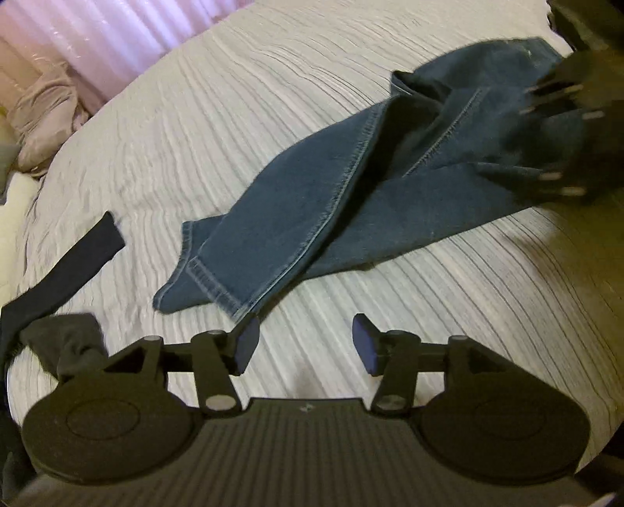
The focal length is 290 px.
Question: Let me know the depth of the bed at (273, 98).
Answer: 42.2 centimetres

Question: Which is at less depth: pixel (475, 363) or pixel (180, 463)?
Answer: Pixel (180, 463)

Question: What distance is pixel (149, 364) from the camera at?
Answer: 7.8 centimetres

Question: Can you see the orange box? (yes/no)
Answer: No

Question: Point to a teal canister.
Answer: I don't see the teal canister anywhere in the frame.

